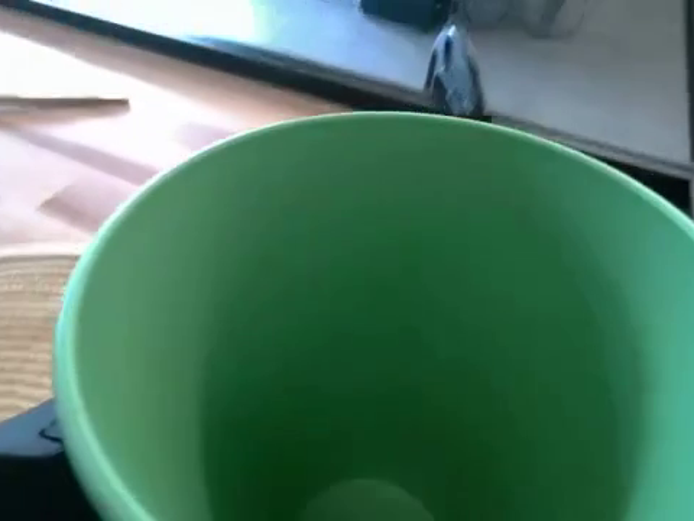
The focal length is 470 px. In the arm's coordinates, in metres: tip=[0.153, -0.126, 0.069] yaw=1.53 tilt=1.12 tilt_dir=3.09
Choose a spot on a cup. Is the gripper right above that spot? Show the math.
Cup: at (417, 319)
Where the gripper would land: (381, 359)
Error right in the picture ~ 0.008 m
Error up in the picture ~ 0.004 m
Picture right, in the arm's axes = (cos(yaw), sin(yaw)) = (cos(1.53), sin(1.53)) = (0.041, 0.999)
Picture up, in the arm's axes = (-sin(yaw), cos(yaw)) = (-0.999, 0.041)
Move = error right * picture right + error up * picture up = 0.008 * (0.041, 0.999) + 0.004 * (-0.999, 0.041) = (-0.004, 0.008) m
Target = tip + move = (0.153, -0.126) + (-0.004, 0.008) = (0.149, -0.118) m
Length of the move = sqrt((-0.004)**2 + 0.008**2) = 0.009 m
Lined up (within 0.02 m)? 0.009 < 0.02, so yes
